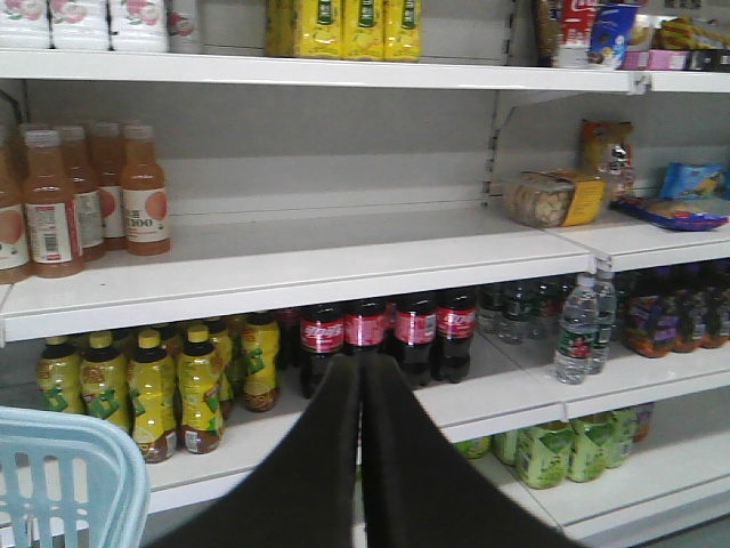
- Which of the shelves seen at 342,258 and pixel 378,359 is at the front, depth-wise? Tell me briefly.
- Looks like pixel 378,359.
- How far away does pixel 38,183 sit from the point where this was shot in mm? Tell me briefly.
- That's 749 millimetres.
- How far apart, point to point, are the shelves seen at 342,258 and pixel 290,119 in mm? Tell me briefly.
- The distance is about 322 millimetres.
